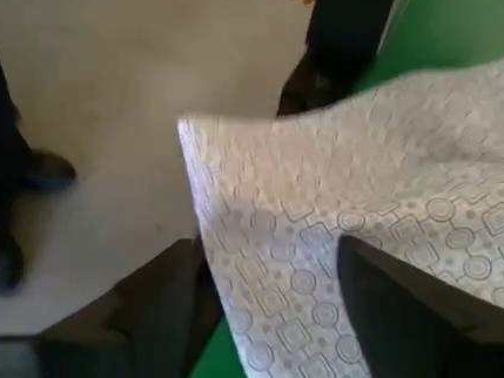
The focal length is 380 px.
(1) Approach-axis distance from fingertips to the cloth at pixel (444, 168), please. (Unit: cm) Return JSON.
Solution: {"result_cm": 2.0}
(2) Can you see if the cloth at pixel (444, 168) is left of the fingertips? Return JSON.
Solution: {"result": false}
